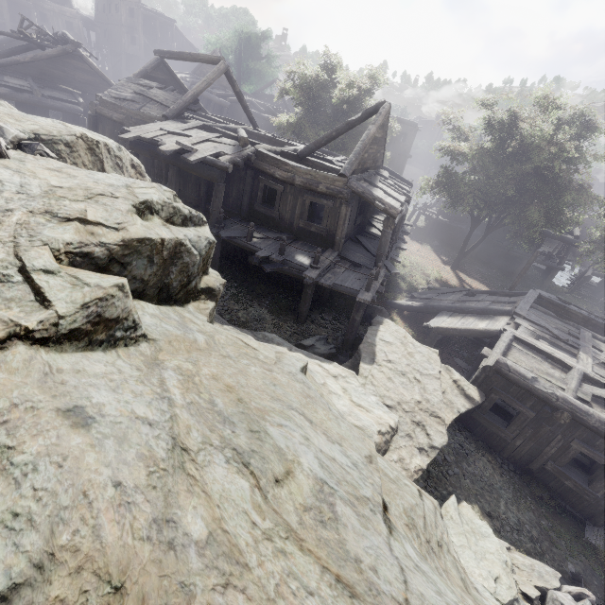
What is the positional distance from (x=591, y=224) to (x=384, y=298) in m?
57.7

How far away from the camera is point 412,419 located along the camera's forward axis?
8.23 metres

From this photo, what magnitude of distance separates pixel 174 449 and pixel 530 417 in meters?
11.5

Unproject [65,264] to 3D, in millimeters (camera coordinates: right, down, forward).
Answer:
(-2322, -375, 2967)

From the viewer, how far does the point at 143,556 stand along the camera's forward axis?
1.16 meters

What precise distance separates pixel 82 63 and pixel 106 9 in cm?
3299

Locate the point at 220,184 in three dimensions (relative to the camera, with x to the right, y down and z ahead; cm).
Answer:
(-329, -474, 1218)

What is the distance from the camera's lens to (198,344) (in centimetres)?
337

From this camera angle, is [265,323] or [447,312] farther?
[447,312]

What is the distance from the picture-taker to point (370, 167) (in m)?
16.2

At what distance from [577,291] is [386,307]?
27.7 m

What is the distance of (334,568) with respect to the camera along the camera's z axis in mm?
1441

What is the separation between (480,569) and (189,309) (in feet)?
25.9

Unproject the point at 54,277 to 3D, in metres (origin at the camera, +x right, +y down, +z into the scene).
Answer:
(-2.02, -0.20, 2.47)

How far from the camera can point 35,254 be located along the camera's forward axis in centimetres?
257

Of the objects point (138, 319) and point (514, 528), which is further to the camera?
point (514, 528)

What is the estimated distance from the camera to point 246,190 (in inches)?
554

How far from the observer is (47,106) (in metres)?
18.8

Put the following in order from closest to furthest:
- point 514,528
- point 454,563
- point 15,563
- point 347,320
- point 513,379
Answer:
point 15,563 < point 454,563 < point 514,528 < point 513,379 < point 347,320

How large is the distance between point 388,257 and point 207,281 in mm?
11311

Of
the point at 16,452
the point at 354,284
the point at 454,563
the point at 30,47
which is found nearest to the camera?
the point at 16,452

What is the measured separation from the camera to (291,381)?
3400mm

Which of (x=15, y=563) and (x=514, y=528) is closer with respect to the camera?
(x=15, y=563)
